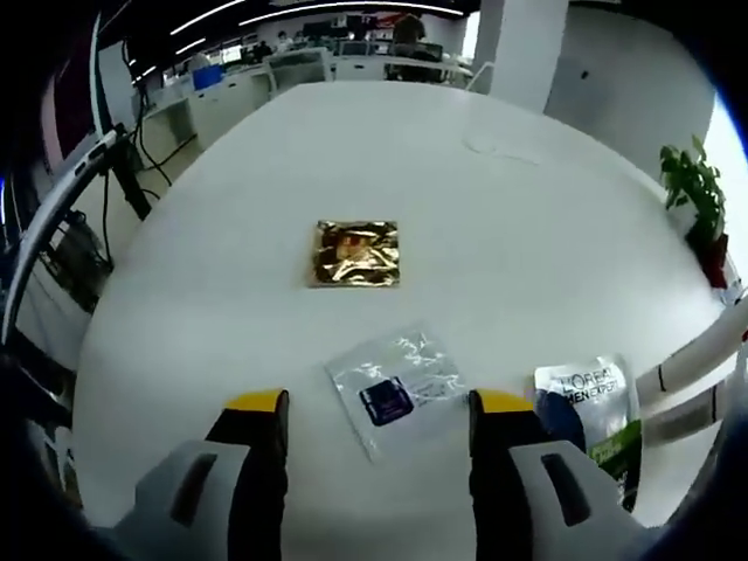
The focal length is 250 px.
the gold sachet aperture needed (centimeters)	6.3
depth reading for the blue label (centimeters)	12.3
